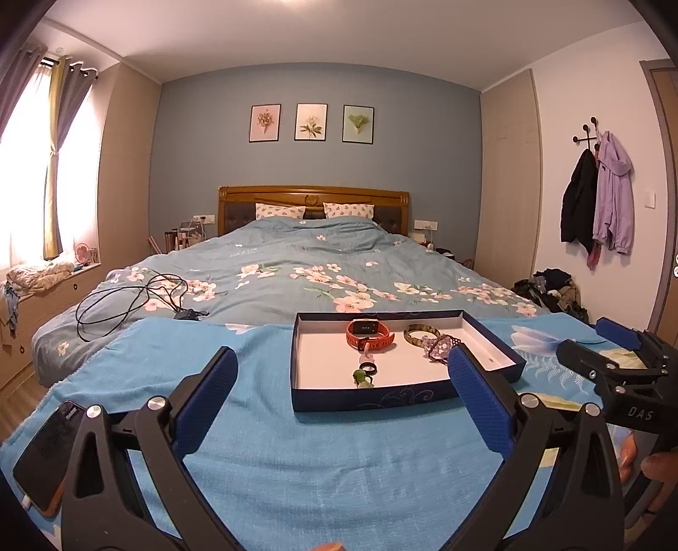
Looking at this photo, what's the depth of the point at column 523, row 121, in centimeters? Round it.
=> 159
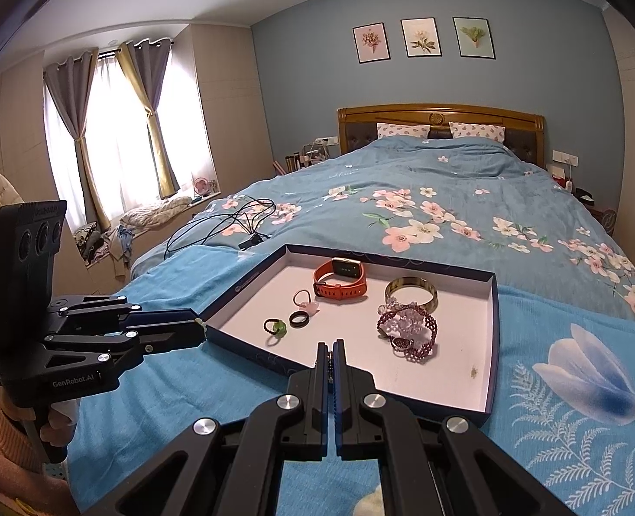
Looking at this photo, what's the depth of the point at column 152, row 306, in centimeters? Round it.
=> 36
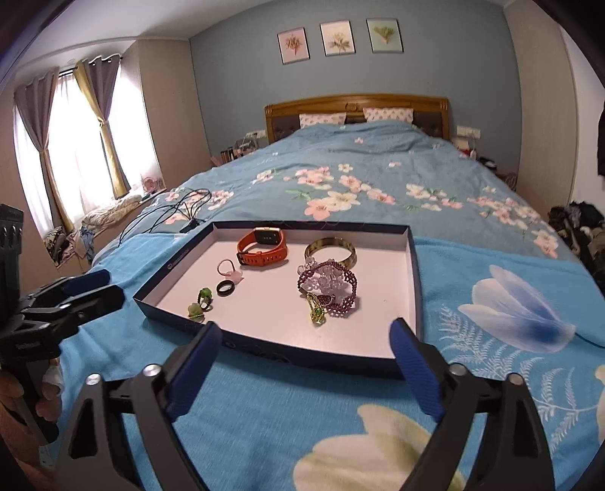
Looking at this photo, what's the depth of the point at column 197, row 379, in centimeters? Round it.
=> 7
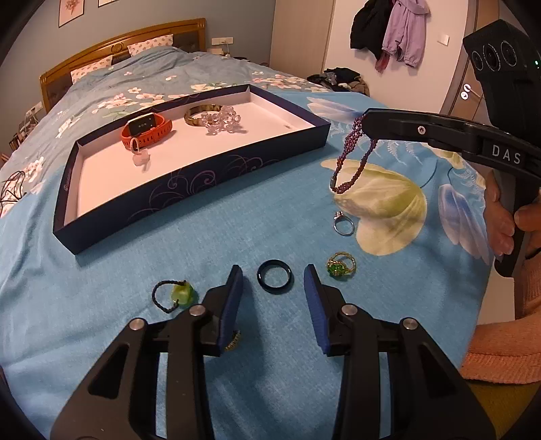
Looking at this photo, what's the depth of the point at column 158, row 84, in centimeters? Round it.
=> 69
